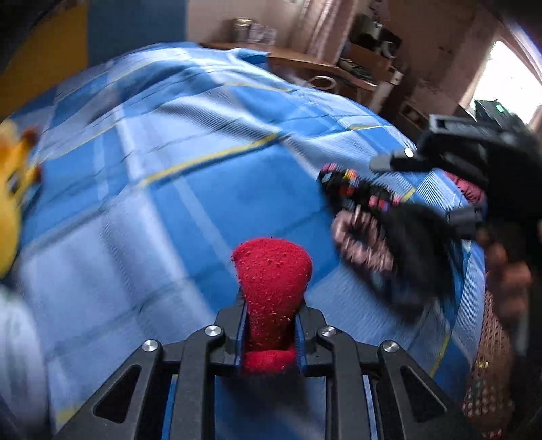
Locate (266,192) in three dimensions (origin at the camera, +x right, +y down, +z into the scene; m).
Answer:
(-0.002, -0.041, 0.193)

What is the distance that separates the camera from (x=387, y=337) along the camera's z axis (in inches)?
5.38

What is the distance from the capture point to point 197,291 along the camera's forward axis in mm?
131

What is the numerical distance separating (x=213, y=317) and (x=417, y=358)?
180mm

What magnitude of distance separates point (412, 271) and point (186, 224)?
0.582 feet

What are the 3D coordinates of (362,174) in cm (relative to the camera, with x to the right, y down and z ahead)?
(12.6, -8.3, 25.0)

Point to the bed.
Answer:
(152, 169)

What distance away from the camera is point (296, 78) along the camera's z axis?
2.437 ft

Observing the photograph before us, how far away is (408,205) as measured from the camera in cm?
14.7

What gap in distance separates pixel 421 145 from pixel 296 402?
0.188 m

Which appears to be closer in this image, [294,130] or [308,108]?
[294,130]

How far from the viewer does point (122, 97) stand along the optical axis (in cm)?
23.3

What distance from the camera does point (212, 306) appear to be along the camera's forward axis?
0.128 meters

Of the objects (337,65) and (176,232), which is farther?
(337,65)

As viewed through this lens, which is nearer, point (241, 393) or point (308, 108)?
point (241, 393)

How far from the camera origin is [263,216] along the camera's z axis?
0.177 metres

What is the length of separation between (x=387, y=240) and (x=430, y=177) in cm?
33.8

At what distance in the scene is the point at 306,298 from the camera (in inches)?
5.72
